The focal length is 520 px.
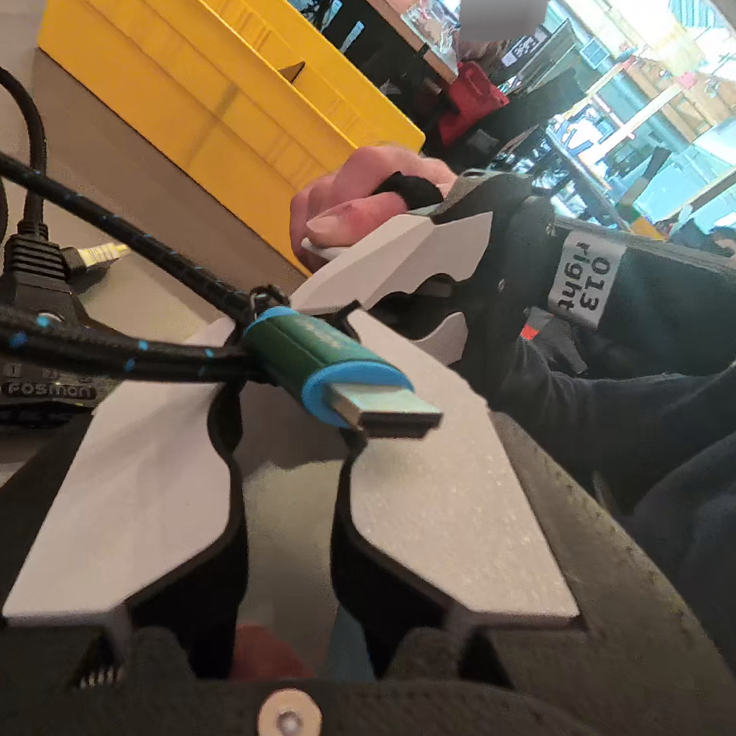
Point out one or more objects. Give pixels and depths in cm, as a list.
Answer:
- blue collar (329,380): 8.4 cm
- loose plug (101,255): 24.1 cm
- yellow bin (209,63): 32.4 cm

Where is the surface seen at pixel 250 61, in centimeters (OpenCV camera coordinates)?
(-7.7, -19.3, 32.0)

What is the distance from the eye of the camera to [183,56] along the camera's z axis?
324mm

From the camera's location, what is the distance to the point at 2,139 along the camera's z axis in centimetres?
26.3

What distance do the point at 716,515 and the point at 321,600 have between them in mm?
189

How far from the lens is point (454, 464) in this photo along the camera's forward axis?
8.6 cm

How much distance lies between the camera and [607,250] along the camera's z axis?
0.246m

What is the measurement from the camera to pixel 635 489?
1.385ft

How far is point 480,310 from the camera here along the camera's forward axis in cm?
23.9

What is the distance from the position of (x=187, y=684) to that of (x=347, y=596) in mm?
29

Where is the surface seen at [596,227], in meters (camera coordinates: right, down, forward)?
(0.103, -0.065, 0.261)

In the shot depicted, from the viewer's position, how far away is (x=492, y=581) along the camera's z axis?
0.226ft

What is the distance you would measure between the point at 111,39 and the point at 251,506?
1.043 ft

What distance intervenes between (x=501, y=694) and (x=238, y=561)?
0.036 metres

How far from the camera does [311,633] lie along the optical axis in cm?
22.9
